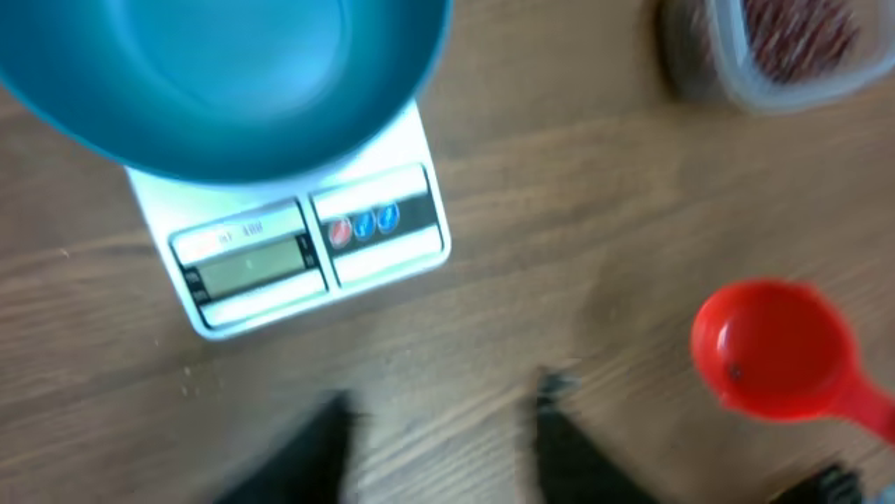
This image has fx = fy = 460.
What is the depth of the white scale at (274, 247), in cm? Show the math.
True size ~ 15.1 cm
Opposite edges: (162, 257), (437, 188)
Size in pixels = sqrt((437 - 162)**2 + (257 - 188)**2) = 284 px
Depth = focal length * true size / size in pixels = 460 * 15.1 / 284 = 24.5 cm
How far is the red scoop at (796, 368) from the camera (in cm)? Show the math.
True size ~ 6.1 cm
Opposite edges: (786, 420), (813, 288)
Size in pixels = sqrt((813 - 786)**2 + (420 - 288)**2) = 135 px
Depth = focal length * true size / size in pixels = 460 * 6.1 / 135 = 20.8 cm
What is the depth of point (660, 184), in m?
0.344
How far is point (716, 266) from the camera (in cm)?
36.9
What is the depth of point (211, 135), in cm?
20.8
